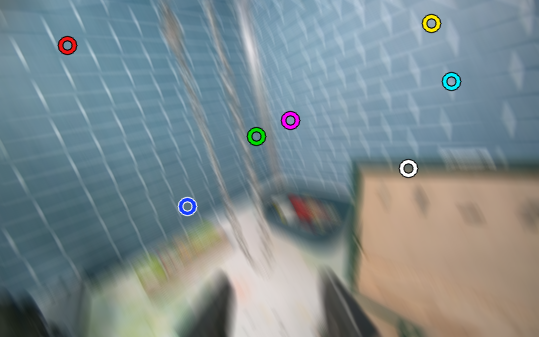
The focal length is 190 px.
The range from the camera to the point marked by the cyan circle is 40.9 cm.
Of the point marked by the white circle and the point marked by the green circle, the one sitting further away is the point marked by the green circle.
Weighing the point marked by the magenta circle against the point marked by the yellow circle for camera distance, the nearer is the point marked by the yellow circle.
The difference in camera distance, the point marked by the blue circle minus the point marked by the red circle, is 23.1 cm.
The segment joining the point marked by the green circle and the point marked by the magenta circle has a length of 17.2 cm.
